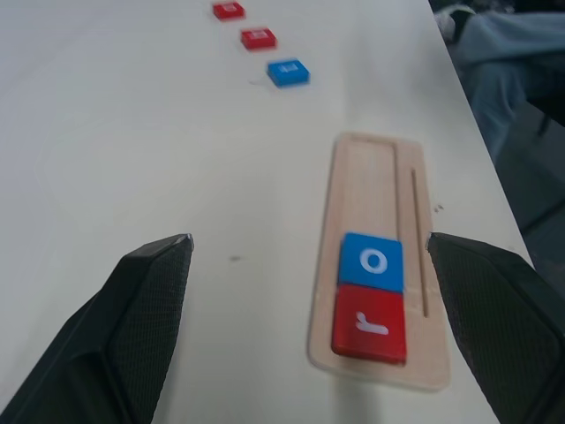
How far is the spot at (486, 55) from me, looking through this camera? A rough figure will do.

35 in

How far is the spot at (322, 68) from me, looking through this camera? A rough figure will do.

13 in

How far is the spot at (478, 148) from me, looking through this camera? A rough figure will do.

10 in

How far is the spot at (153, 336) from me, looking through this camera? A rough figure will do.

3 in

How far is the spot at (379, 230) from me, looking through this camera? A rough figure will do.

8 in

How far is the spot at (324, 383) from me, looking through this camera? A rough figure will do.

6 in

